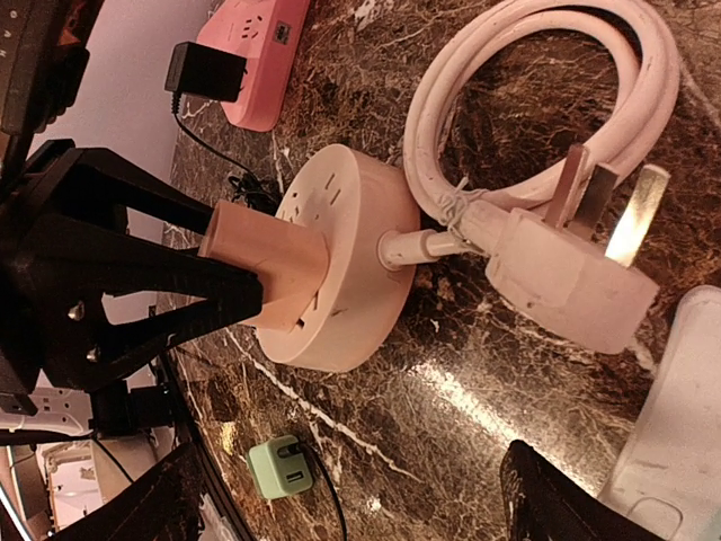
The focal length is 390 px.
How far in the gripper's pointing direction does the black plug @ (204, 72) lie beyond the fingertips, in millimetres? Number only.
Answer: 198
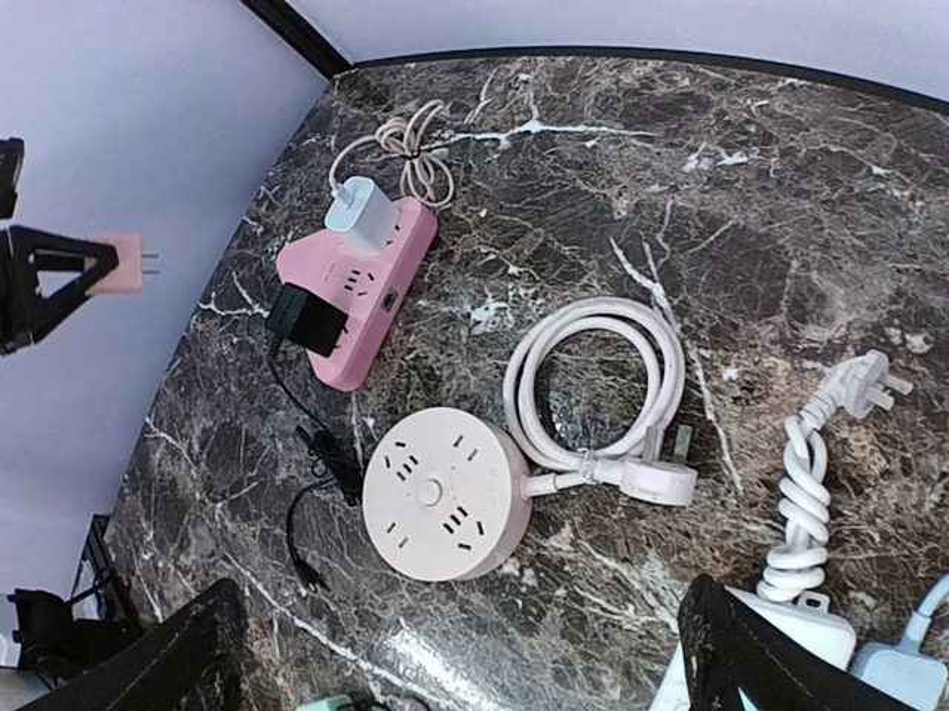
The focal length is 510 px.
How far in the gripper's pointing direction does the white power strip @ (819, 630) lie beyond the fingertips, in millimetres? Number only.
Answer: 29
